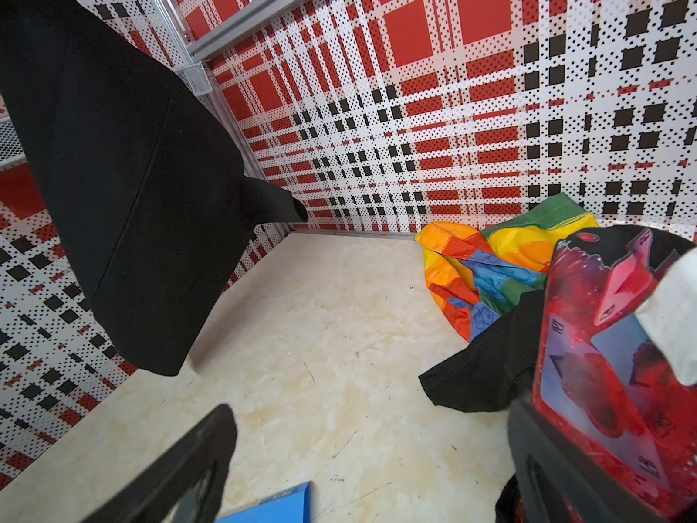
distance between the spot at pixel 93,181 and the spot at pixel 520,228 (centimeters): 58.1
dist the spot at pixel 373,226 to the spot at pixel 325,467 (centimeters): 52.7
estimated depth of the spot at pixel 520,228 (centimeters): 47.7
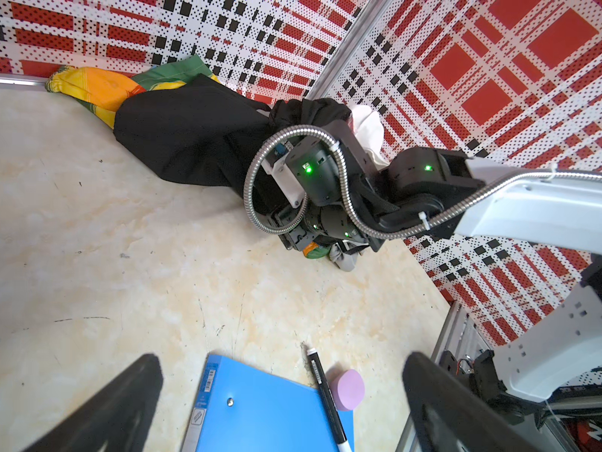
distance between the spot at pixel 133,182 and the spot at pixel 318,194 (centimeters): 28.8
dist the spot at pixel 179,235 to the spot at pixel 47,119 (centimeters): 23.9
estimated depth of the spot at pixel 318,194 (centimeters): 26.5
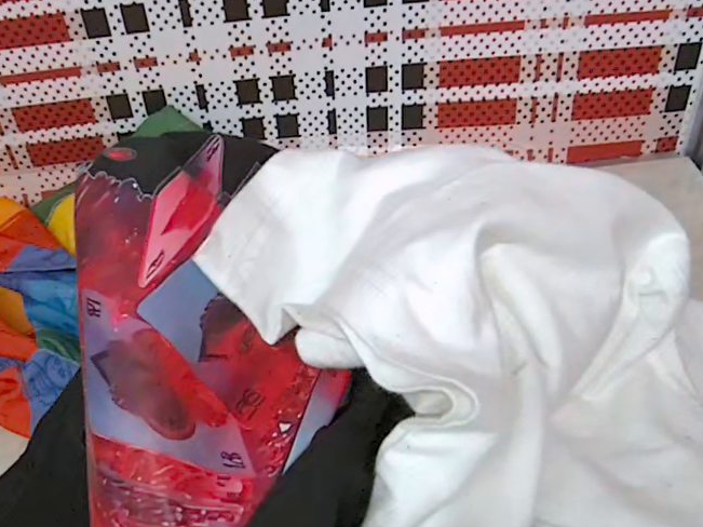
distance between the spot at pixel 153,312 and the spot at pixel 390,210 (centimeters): 9.6
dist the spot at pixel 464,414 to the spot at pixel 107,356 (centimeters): 11.9
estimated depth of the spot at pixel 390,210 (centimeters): 28.0
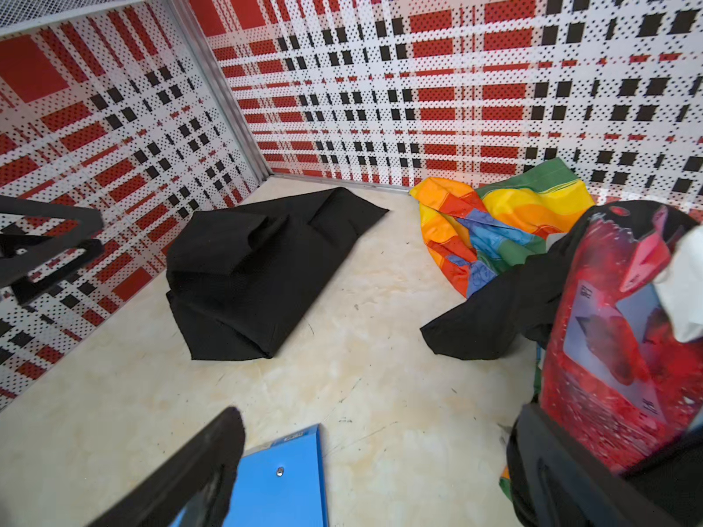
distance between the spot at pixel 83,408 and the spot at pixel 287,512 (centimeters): 37.1
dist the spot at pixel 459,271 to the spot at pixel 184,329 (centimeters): 45.2
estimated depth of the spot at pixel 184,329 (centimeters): 52.2
